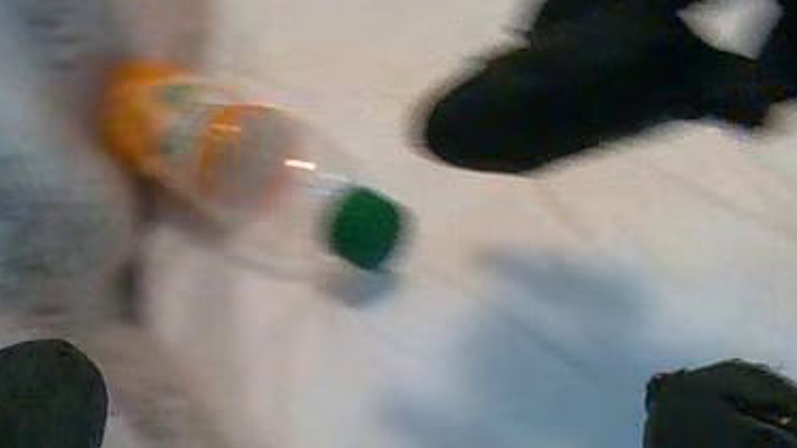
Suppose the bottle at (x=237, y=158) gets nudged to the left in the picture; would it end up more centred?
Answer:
no
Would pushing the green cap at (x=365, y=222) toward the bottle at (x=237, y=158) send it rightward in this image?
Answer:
no
